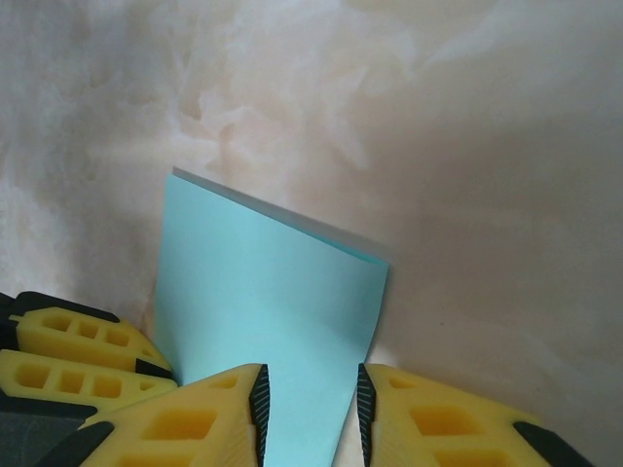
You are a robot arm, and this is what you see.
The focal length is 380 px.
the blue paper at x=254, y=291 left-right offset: 2.0 centimeters left.
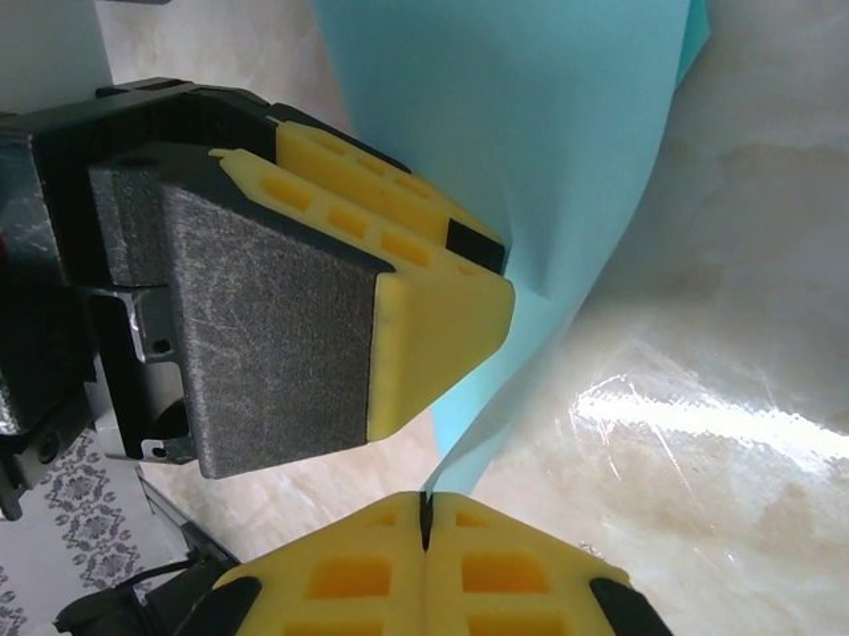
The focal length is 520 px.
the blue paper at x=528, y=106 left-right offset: 2.2 centimeters right.
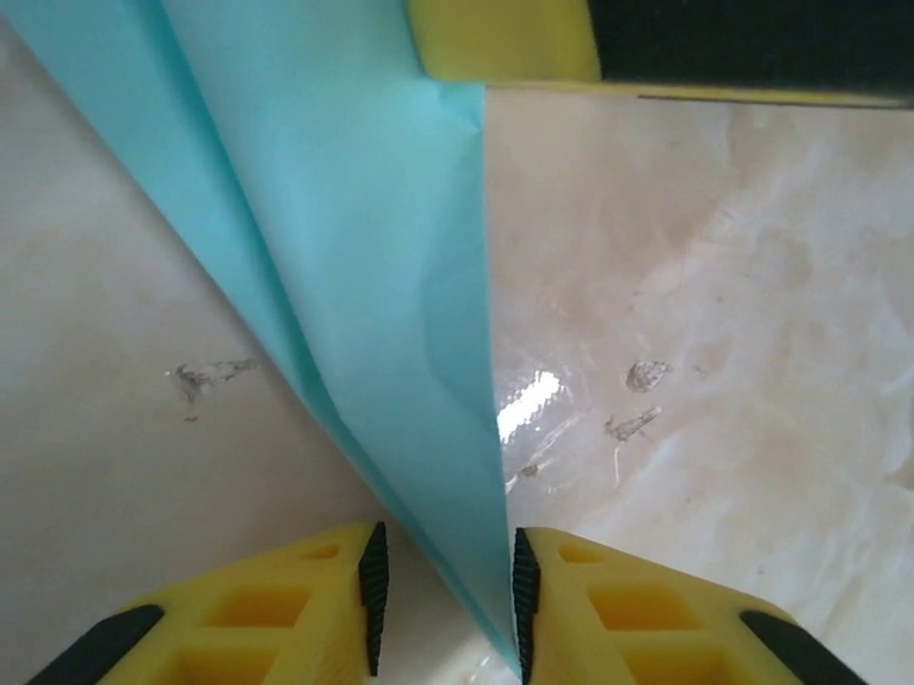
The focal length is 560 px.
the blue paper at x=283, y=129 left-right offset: 2.4 centimeters left.
